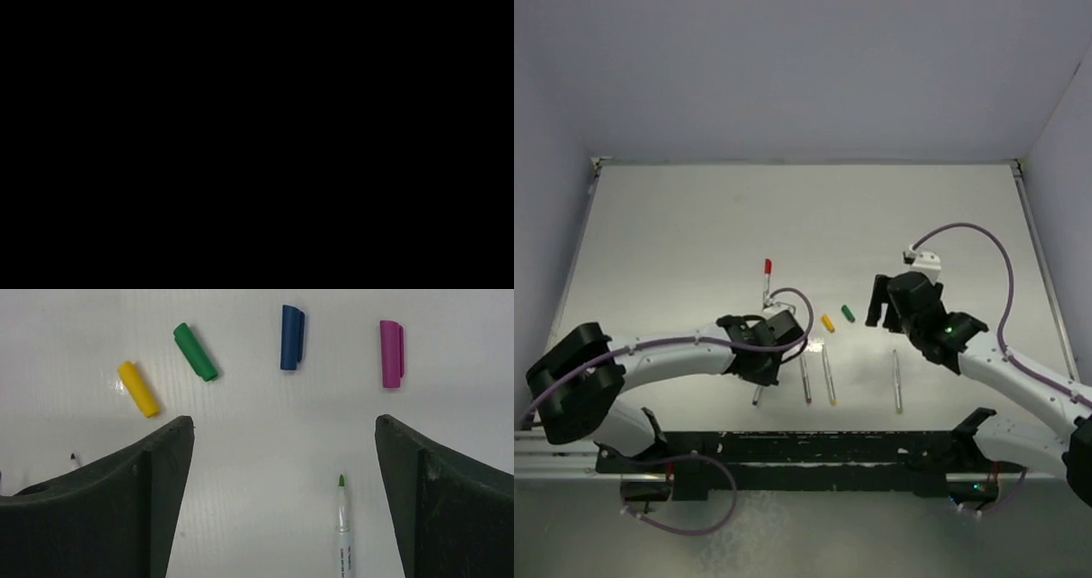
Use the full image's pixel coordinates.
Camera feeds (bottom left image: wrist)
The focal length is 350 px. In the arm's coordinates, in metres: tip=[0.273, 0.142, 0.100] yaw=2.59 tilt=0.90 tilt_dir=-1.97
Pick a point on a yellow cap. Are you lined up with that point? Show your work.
Yellow cap: pixel (138, 388)
Going straight down, the gripper lands at: (310, 408)
Gap right in the picture ≈ -0.120 m
Gap up in the picture ≈ 0.013 m
Picture right, in the arm's axes = (cos(yaw), sin(yaw)) = (cos(2.59), sin(2.59)) = (-0.852, 0.524)
Picture up, in the arm's axes = (-sin(yaw), cos(yaw)) = (-0.524, -0.852)
Move = gap right * picture right + gap up * picture up = -0.120 * (-0.852, 0.524) + 0.013 * (-0.524, -0.852) = (0.095, -0.074) m
Goal = tip + move = (0.273, 0.142) + (0.095, -0.074) = (0.368, 0.068) m
Distance to move = sqrt(0.095^2 + (-0.074)^2) = 0.120 m
Lined up (within 0.02 m)? 0.120 >= 0.02, so no
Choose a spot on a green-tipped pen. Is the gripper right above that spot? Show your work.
Green-tipped pen: pixel (342, 534)
Going straight down, the gripper lands at: (310, 408)
Gap right in the picture ≈ 0.023 m
Gap up in the picture ≈ -0.082 m
Picture right, in the arm's axes = (cos(yaw), sin(yaw)) = (cos(2.59), sin(2.59)) = (-0.852, 0.524)
Picture up, in the arm's axes = (-sin(yaw), cos(yaw)) = (-0.524, -0.852)
Move = gap right * picture right + gap up * picture up = 0.023 * (-0.852, 0.524) + (-0.082) * (-0.524, -0.852) = (0.023, 0.082) m
Goal = tip + move = (0.273, 0.142) + (0.023, 0.082) = (0.296, 0.224) m
Distance to move = sqrt(0.023^2 + 0.082^2) = 0.085 m
Lined up (within 0.02 m)? 0.085 >= 0.02, so no
